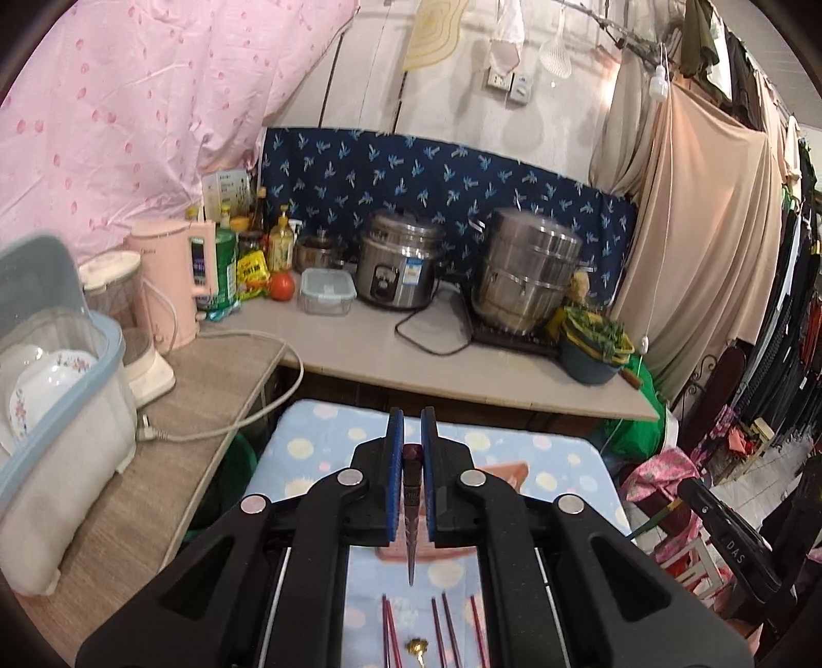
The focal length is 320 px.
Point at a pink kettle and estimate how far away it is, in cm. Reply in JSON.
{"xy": [172, 283], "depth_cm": 46.8}
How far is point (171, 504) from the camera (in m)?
0.270
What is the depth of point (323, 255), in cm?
99.2
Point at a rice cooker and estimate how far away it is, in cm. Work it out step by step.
Position in the image: (398, 267)
Edge pixels: (391, 310), (405, 216)
Size in pixels = sqrt((405 - 391)**2 + (310 - 216)**2) = 95 px
Physical size ~ 26.9 cm
Depth = focal length * physical size / size in pixels = 320 * 26.9 / 95 = 90.6 cm
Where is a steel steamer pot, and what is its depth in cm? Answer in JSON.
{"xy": [529, 273], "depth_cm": 76.4}
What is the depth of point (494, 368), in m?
0.783
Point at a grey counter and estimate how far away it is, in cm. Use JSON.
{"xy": [411, 355], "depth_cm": 75.3}
